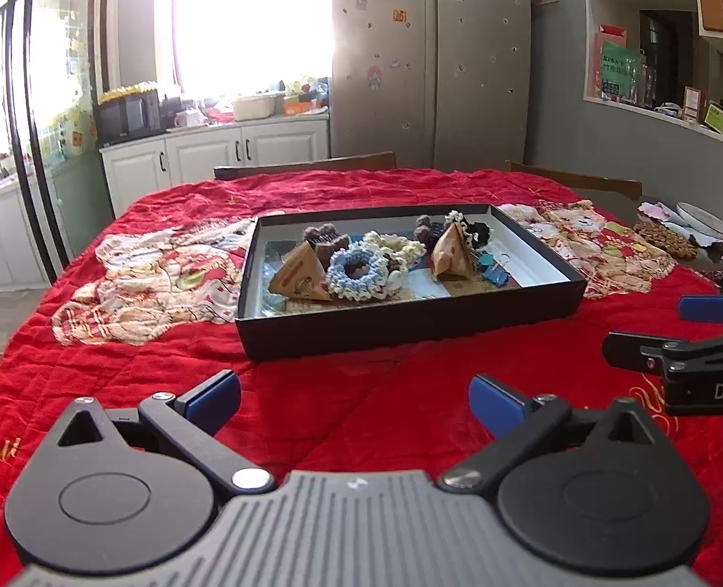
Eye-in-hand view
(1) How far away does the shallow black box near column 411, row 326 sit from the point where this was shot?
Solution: 11.3 inches
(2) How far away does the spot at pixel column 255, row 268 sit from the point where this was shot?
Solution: 14.5 inches
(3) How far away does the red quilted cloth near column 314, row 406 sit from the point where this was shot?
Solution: 9.6 inches
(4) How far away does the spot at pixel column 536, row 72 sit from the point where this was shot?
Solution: 53.1 inches
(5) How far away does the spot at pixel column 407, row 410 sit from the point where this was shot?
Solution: 9.5 inches
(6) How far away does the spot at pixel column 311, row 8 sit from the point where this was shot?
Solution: 67.6 inches
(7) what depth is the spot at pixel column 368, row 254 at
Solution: 13.8 inches
